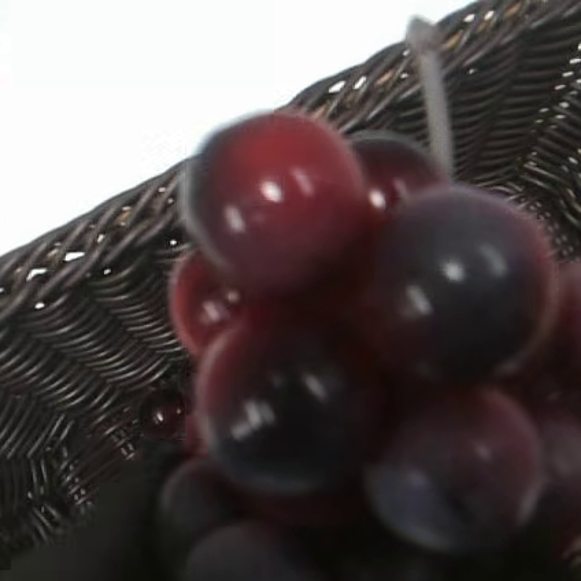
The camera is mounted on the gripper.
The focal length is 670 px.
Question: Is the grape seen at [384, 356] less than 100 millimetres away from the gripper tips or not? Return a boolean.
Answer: True

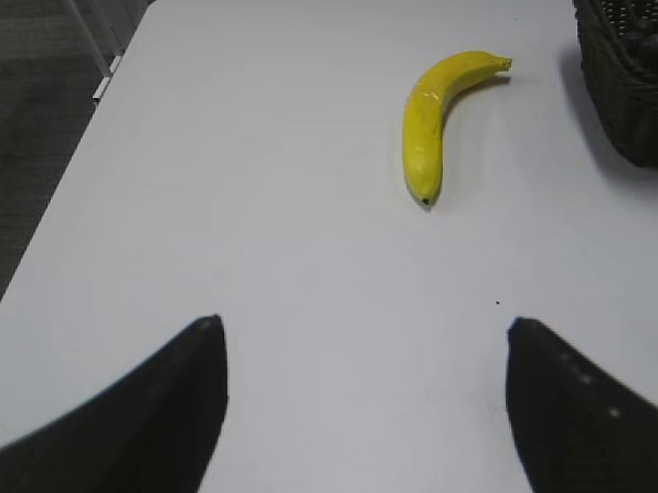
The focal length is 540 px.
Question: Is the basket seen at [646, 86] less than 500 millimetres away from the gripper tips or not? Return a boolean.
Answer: True

